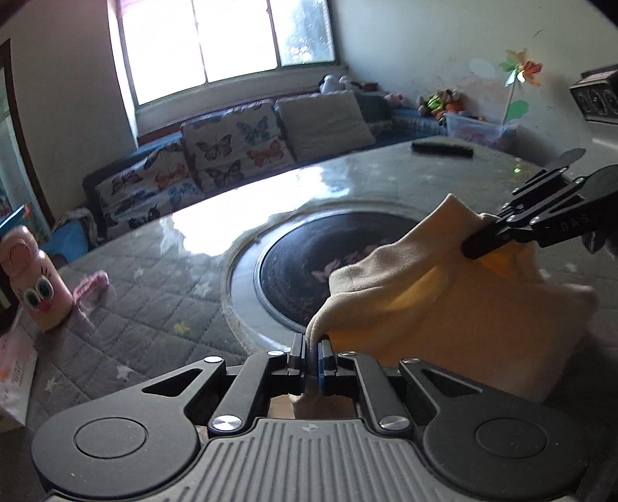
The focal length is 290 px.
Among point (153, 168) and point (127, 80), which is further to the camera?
point (127, 80)

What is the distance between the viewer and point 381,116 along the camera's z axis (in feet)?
6.644

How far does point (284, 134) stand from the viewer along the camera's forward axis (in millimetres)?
1769

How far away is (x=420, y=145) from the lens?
2.127 ft

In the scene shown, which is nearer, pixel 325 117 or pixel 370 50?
pixel 325 117

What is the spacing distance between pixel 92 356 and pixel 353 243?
346 millimetres

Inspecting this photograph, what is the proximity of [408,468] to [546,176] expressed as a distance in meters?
0.250

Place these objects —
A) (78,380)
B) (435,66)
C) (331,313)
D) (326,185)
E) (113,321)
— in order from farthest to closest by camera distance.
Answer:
1. (435,66)
2. (326,185)
3. (113,321)
4. (78,380)
5. (331,313)

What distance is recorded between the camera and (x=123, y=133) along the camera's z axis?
4.767ft

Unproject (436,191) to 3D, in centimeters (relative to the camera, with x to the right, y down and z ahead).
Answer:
(21.3, -13.3, 44.4)

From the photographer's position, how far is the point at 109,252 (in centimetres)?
43.9

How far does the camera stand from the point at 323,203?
451 millimetres

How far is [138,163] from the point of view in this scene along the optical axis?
1422 mm

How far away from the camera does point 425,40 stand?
1548 mm

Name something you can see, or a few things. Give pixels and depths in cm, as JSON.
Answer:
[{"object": "bench", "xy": [162, 285], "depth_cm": 33.2}, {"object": "cream-yellow garment", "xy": [436, 297], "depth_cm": 18.7}]

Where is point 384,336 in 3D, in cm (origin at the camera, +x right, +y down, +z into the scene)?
(4.3, 4.0, 16.3)

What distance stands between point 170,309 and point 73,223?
1.441m

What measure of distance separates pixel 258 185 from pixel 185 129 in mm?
1348
